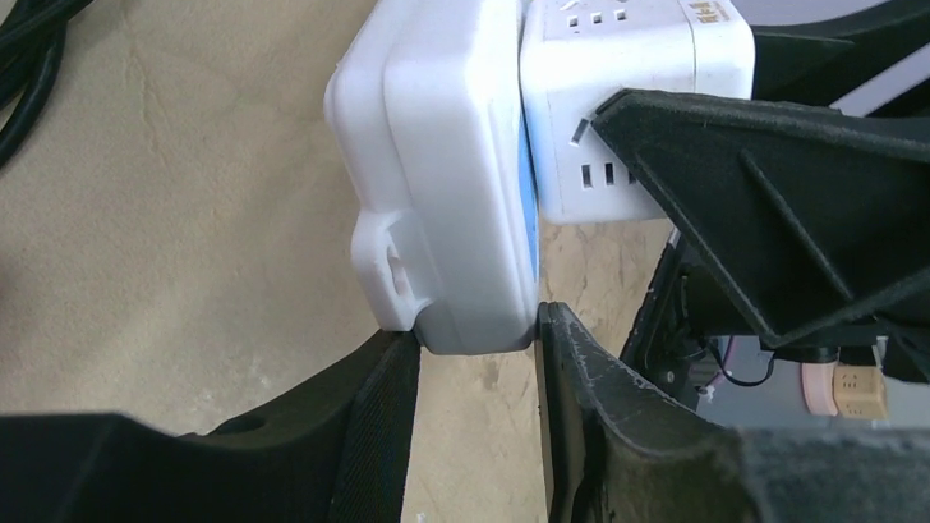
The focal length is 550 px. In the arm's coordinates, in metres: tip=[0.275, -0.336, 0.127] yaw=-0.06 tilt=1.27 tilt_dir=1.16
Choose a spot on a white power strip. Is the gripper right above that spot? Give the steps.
White power strip: pixel (653, 36)
Where the gripper would land: (286, 329)
Gap right in the image ≈ 0.001 m
Gap up in the image ≈ 0.062 m
Image right, in the arm's axes = (cos(yaw), sin(yaw)) = (cos(-0.06), sin(-0.06)) = (0.998, -0.060)
Image up, in the arm's axes = (-sin(yaw), cos(yaw)) = (0.060, 0.998)
Move = gap right · image right + gap up · image up = 0.001 · (0.998, -0.060) + 0.062 · (0.060, 0.998) = (0.005, 0.062) m
Target = tip + move = (0.275, -0.336) + (0.005, 0.062) = (0.280, -0.274) m
Distance to move = √(0.005² + 0.062²) = 0.062 m
Lined up (within 0.02 m)? 0.062 ≥ 0.02, so no
